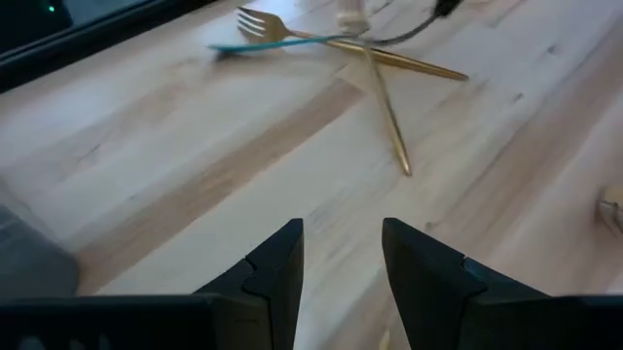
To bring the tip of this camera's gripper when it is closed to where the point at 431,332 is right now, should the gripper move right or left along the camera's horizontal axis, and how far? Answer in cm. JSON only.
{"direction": "right", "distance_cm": 1.7}

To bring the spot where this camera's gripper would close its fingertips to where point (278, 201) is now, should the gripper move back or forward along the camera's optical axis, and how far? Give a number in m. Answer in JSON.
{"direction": "forward", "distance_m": 0.080}

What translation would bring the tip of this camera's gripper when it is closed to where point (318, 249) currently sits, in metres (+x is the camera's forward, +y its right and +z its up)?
(0.060, -0.008, -0.019)

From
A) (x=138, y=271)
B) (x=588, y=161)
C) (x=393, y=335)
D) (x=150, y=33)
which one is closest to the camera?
(x=393, y=335)

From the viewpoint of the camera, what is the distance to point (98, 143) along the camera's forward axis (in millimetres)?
228

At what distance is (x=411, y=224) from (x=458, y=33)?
20.9cm

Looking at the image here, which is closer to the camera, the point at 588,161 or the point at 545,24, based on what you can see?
the point at 588,161

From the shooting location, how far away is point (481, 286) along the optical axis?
0.061 m

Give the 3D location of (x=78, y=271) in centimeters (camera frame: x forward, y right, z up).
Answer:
(16.9, -12.8, -5.1)

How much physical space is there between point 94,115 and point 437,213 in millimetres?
263

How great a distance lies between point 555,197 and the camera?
0.590 feet

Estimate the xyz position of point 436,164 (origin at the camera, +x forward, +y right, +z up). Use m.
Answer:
(0.199, 0.077, 0.008)

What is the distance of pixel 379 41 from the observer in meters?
0.286

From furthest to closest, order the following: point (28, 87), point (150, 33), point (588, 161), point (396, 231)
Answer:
point (150, 33)
point (28, 87)
point (588, 161)
point (396, 231)

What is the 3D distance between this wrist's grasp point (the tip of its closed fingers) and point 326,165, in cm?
9.8

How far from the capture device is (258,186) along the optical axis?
0.197 m

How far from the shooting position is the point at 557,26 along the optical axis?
284 mm

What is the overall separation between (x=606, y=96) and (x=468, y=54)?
0.101 meters

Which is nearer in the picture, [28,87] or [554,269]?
[554,269]

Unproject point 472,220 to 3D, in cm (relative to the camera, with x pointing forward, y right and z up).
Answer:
(17.5, 8.8, -2.3)

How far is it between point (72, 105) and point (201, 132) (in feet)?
0.403

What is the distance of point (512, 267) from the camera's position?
157 mm

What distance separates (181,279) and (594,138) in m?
0.268

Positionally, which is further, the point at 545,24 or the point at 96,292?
the point at 545,24

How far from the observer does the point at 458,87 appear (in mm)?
242

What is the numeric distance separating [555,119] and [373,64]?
13.9 centimetres

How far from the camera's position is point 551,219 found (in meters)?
0.172
